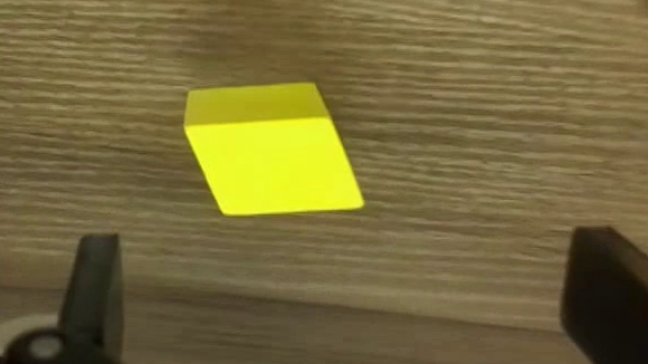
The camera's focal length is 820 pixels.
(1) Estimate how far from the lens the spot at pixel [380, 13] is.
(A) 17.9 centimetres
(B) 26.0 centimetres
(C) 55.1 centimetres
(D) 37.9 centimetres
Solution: B
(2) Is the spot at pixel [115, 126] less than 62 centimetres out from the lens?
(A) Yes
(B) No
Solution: A
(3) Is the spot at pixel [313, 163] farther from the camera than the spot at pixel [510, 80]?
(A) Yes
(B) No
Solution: B
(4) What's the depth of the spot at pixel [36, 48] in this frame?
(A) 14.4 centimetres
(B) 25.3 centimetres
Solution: B
